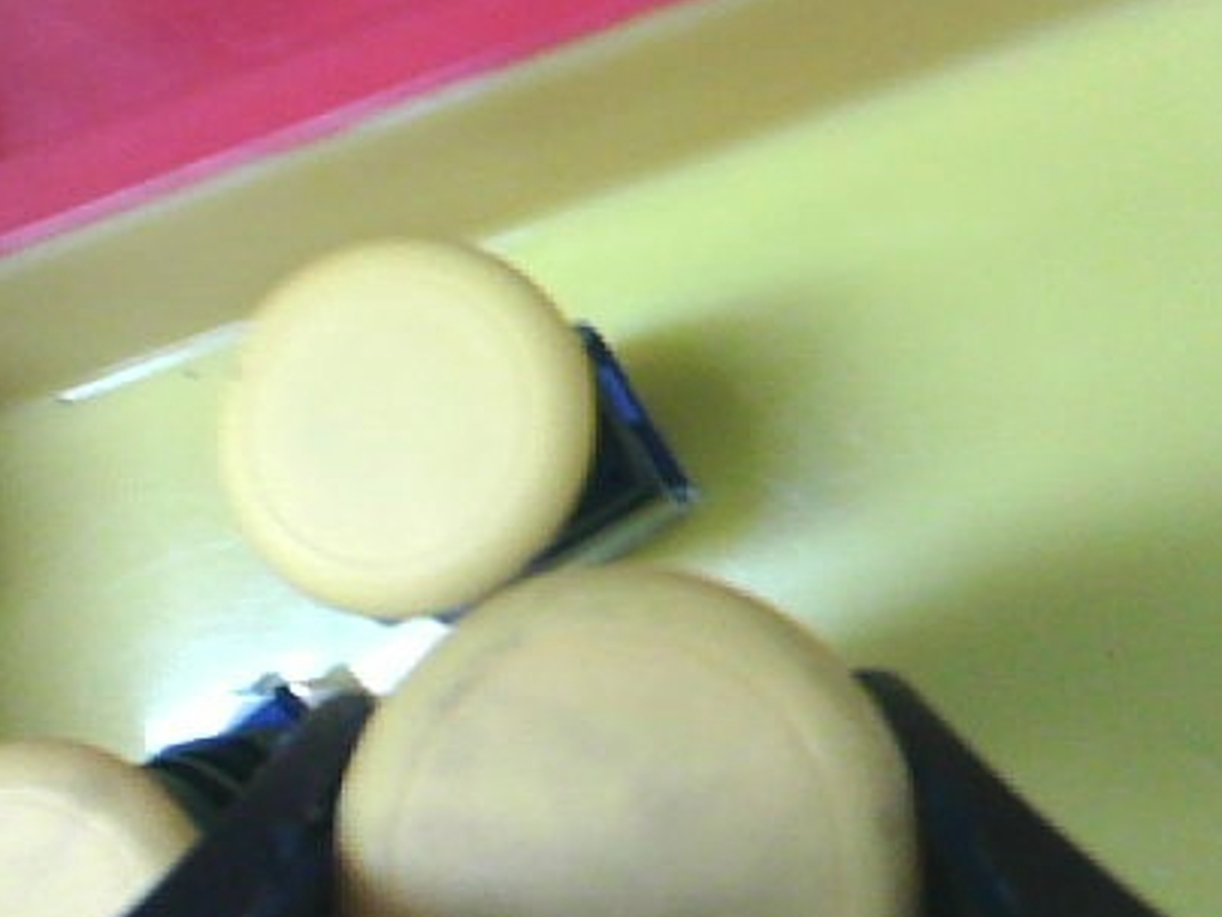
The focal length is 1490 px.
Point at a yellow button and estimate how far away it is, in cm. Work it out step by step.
Location: (627, 900)
Edge pixels: (343, 861), (914, 861)
Size in pixels = 914 - 343 = 571 px
True size ≈ 3.4 cm
Depth = focal length · true size / size in pixels = 1490 · 3.4 / 571 = 8.9 cm
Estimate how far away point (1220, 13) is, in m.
0.218
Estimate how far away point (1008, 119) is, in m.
0.221
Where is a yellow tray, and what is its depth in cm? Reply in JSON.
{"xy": [1072, 255], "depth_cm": 21.6}
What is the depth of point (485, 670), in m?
0.092
